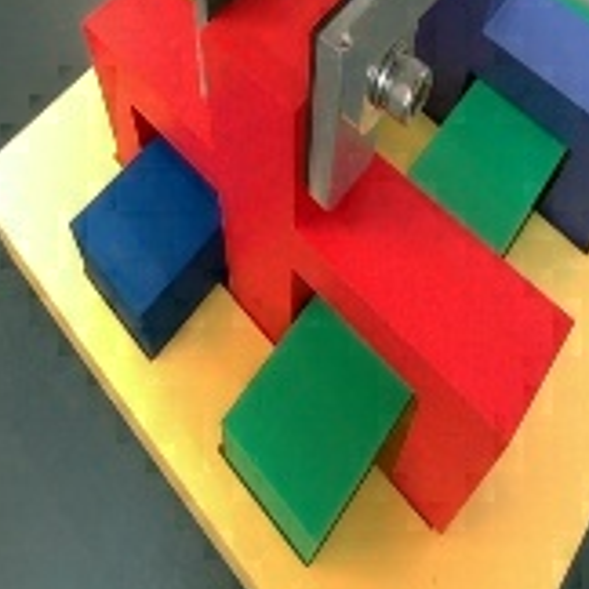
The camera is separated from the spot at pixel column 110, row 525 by 23.1cm.
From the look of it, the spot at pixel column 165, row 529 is 23.2cm from the camera.
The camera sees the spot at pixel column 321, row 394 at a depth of 17.0cm.
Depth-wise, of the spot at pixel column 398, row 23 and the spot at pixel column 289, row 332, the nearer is the spot at pixel column 398, row 23.
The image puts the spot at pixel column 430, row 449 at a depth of 16.2cm.
